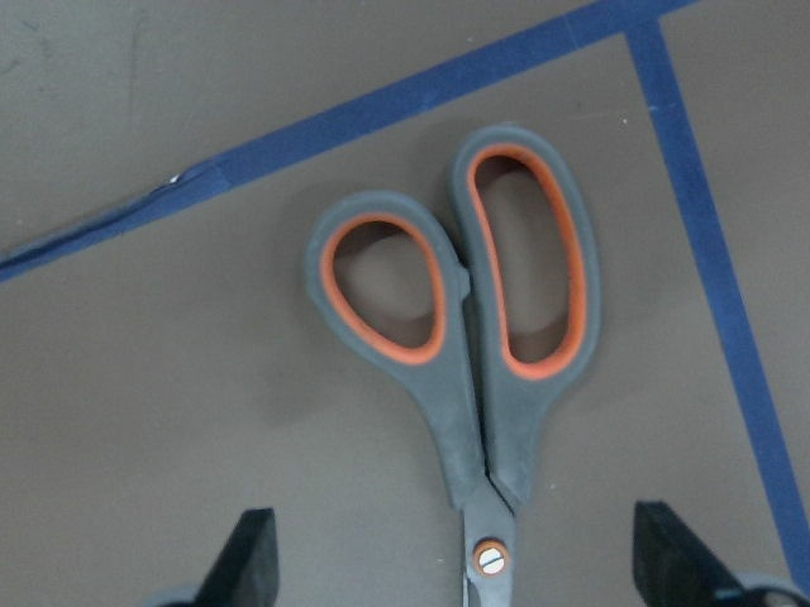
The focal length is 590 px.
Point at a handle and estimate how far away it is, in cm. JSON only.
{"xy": [522, 391], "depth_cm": 16.2}
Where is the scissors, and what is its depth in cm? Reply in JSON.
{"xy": [487, 448], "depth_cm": 16.6}
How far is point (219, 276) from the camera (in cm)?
16.4
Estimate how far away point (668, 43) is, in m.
0.160
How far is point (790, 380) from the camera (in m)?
0.175
